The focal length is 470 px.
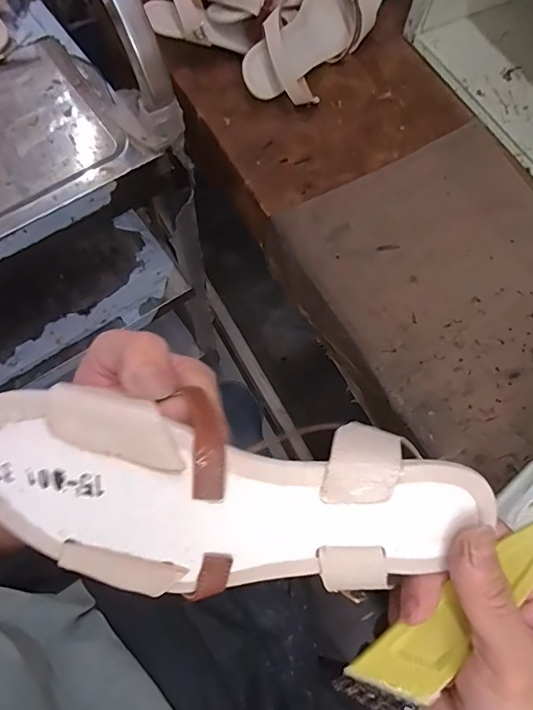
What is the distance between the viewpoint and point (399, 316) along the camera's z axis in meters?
0.493

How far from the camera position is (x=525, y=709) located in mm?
188

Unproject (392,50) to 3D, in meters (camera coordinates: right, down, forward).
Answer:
(0.162, -0.391, 0.641)

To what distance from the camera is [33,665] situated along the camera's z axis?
25.6cm

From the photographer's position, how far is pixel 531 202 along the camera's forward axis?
556 mm

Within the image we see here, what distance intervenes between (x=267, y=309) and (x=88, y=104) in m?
0.784

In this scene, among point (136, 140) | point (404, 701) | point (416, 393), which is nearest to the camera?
point (404, 701)

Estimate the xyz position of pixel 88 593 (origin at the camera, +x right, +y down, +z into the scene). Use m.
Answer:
(-0.140, 0.188, 0.350)

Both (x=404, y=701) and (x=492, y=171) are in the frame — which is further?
(x=492, y=171)

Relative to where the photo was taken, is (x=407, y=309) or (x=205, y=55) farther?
(x=205, y=55)

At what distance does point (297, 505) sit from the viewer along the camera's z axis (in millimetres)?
196

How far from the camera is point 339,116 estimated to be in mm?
594

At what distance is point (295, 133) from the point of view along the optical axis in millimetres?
583

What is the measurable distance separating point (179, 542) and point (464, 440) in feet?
1.117

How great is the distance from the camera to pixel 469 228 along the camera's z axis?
535mm

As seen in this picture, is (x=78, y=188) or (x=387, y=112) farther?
(x=387, y=112)

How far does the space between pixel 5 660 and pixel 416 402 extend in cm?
38.1

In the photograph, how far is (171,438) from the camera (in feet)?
0.592

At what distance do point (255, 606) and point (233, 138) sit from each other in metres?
0.546

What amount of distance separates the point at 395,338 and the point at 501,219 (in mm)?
196

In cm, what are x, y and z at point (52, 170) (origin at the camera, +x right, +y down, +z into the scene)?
(-22.7, -19.4, 50.6)

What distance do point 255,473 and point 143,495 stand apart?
0.152ft

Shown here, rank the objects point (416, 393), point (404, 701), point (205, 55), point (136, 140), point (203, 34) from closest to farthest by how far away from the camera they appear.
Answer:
point (404, 701) → point (416, 393) → point (136, 140) → point (203, 34) → point (205, 55)
